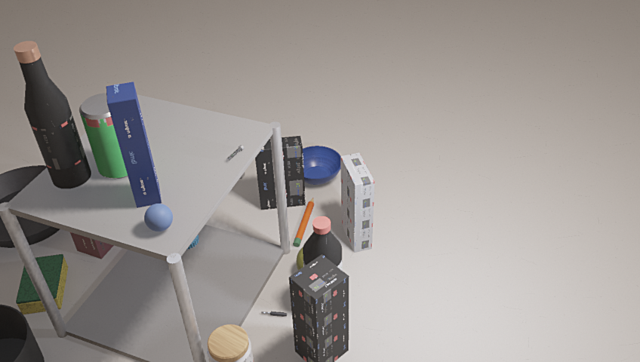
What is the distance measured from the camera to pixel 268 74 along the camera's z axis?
6.065 ft

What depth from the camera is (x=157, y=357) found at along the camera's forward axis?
1.133 meters

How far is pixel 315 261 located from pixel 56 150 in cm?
42.6

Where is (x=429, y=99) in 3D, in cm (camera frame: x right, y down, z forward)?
(28.9, -21.7, 173.4)

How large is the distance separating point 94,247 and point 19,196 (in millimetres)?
327

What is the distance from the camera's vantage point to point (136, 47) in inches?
78.03

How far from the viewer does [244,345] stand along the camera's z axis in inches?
39.11

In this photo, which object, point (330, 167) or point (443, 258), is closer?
point (443, 258)

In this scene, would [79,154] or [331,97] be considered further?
[331,97]

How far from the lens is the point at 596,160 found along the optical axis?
1.525 meters

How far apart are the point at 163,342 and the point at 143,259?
212 millimetres

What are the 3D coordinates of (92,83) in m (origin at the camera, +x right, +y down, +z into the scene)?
(-0.638, -0.274, 1.836)

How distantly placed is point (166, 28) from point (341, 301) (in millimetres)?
1338

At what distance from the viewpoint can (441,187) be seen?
1.467 metres

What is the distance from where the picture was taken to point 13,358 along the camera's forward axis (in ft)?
3.769

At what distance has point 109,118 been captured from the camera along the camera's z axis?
3.122 feet

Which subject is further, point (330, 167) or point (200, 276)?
point (330, 167)

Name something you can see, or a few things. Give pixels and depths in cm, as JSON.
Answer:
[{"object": "box", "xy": [320, 311], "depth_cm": 100.9}]
